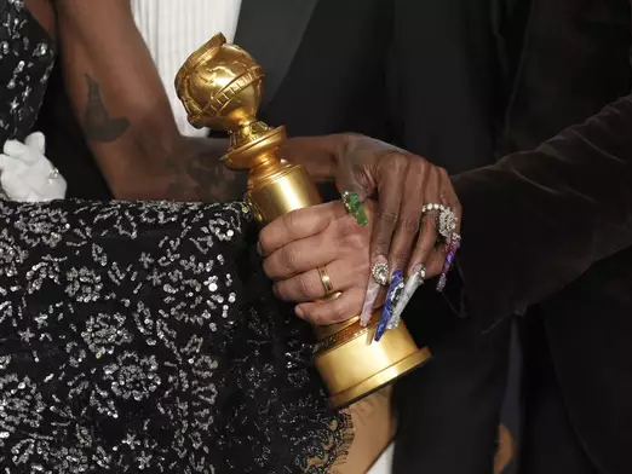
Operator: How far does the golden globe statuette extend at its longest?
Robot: The object referred to as the golden globe statuette is roughly 278 mm long.
